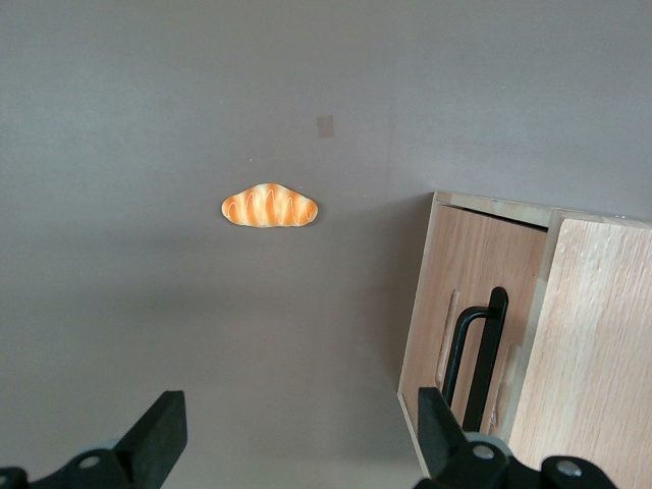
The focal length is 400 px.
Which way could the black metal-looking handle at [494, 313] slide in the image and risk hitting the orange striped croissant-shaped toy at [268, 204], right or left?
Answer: left
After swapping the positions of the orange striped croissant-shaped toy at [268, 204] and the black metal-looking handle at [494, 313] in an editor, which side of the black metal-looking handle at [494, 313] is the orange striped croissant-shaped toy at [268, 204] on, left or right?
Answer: right
